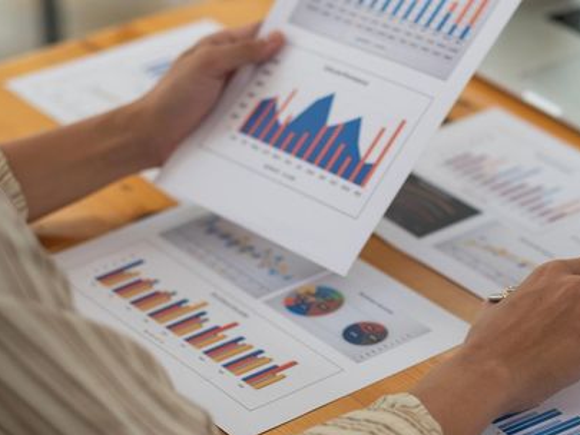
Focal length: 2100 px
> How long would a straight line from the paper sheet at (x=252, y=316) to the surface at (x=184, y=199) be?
Approx. 15cm.
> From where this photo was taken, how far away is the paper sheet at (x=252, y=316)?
Approx. 147cm.
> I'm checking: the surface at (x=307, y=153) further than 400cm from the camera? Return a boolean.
False
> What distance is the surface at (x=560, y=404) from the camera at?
Approx. 138cm.
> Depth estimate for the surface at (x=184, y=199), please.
Approx. 157cm.
